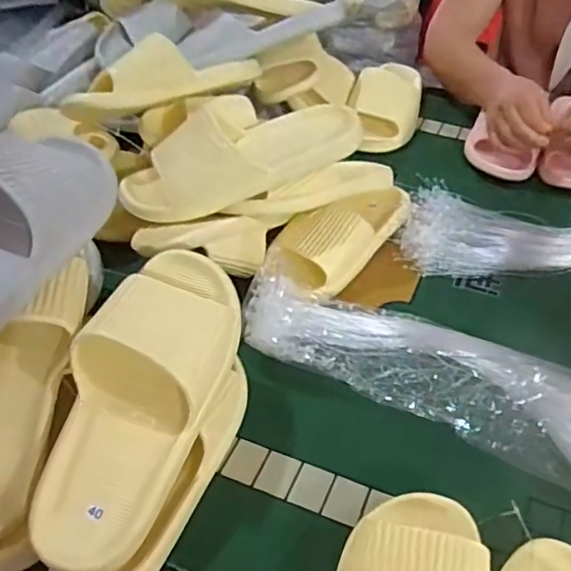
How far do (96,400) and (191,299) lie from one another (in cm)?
10.9

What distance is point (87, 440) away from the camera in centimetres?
42.5

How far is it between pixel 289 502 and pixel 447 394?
17.8cm

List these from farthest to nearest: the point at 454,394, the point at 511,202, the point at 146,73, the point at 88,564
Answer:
the point at 511,202 > the point at 146,73 > the point at 454,394 > the point at 88,564

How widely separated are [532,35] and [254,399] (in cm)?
90.3

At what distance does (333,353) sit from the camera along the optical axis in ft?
1.794

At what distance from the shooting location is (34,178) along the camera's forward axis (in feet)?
1.452

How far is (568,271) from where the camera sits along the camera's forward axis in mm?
699

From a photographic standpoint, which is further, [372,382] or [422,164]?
[422,164]

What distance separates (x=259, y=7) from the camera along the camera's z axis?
2.682ft

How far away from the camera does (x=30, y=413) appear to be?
444mm

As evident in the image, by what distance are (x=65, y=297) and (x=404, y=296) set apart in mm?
371

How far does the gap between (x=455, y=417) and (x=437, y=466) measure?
47mm

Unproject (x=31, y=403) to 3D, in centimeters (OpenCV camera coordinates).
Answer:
(-19.5, 9.2, 44.7)

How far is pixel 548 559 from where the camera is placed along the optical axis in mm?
402

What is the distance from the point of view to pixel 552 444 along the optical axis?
48.9 centimetres

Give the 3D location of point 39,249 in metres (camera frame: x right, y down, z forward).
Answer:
(-0.175, -0.024, 0.424)

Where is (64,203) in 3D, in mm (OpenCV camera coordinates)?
(-161, -59, 439)

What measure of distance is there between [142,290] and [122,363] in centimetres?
6.5

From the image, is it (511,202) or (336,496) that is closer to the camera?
(336,496)

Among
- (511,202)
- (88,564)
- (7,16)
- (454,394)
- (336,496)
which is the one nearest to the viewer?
(88,564)

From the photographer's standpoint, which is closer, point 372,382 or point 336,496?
point 336,496

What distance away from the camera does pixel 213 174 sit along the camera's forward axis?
1.995 feet
